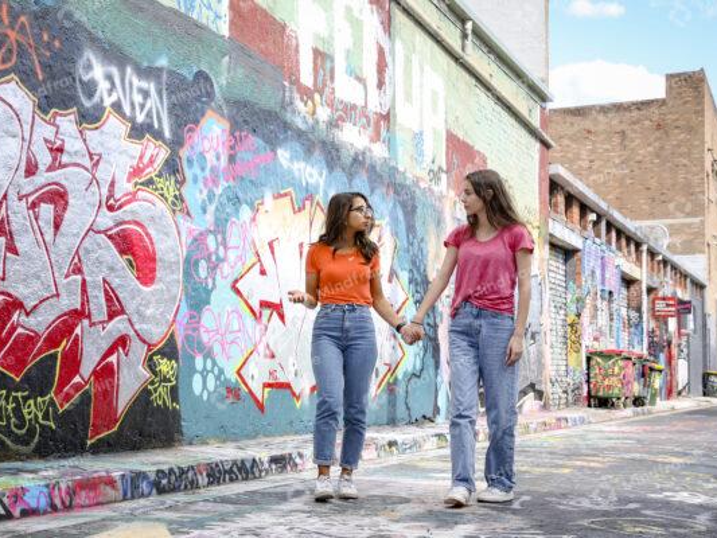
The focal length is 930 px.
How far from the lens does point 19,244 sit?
5.85 m

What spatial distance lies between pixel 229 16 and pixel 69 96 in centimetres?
241

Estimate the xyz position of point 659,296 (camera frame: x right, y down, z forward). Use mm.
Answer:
(10454, 957, 32385)

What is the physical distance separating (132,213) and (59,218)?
0.80 meters

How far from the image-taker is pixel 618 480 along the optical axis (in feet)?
20.4

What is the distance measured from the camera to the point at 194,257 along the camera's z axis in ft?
25.1

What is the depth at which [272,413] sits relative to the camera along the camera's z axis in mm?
8762

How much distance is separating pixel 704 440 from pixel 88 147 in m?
7.59

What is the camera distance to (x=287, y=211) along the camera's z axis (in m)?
9.18

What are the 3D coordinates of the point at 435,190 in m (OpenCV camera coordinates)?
(1.10, -1.13, 13.38)

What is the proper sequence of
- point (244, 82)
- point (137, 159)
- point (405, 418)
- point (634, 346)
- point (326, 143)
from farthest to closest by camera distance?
point (634, 346), point (405, 418), point (326, 143), point (244, 82), point (137, 159)

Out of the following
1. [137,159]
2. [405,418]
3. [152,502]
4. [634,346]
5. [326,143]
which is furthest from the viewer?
[634,346]

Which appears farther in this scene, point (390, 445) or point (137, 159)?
point (390, 445)

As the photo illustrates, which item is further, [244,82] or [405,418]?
[405,418]

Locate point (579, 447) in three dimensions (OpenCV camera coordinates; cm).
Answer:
(216, 174, 914)

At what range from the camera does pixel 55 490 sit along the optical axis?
4.94m

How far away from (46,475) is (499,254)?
2.78m

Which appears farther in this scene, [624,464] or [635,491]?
[624,464]

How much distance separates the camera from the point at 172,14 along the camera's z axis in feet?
24.8

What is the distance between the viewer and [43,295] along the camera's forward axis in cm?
604

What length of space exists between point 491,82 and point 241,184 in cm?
865

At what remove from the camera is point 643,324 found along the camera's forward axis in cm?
2946

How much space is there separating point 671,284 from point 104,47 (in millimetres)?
32359
